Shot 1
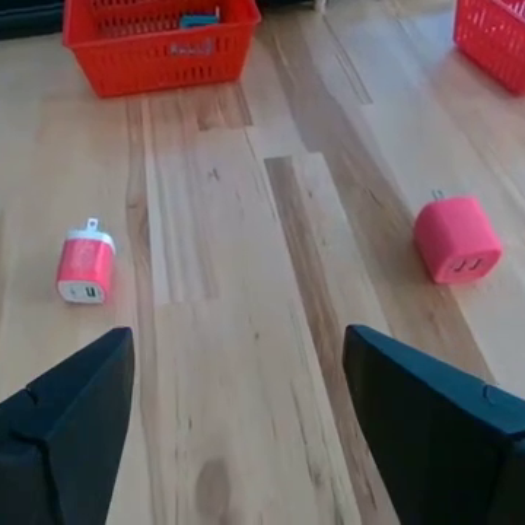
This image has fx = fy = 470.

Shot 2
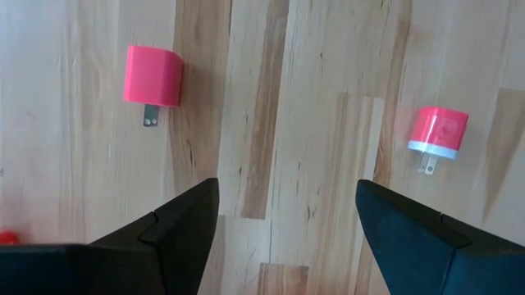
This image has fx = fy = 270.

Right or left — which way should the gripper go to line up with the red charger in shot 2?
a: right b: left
b: left
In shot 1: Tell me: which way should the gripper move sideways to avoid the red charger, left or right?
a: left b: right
b: right
